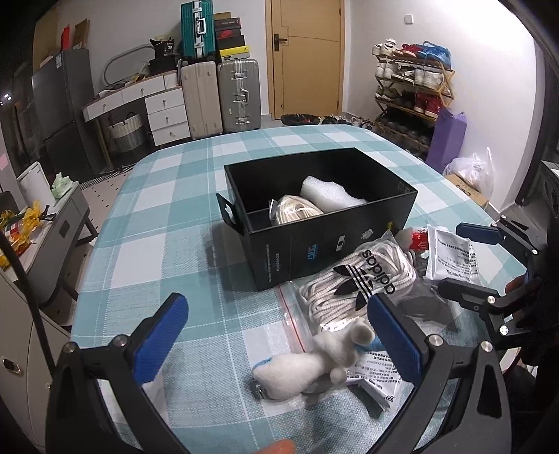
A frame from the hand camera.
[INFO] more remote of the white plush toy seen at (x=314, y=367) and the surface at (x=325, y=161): the surface at (x=325, y=161)
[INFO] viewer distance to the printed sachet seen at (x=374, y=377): 0.119 meters
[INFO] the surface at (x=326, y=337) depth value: 0.119 meters
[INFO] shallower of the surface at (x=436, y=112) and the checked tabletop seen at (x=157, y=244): the checked tabletop seen at (x=157, y=244)
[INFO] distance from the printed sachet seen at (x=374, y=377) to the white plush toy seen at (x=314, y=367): 0.052 meters
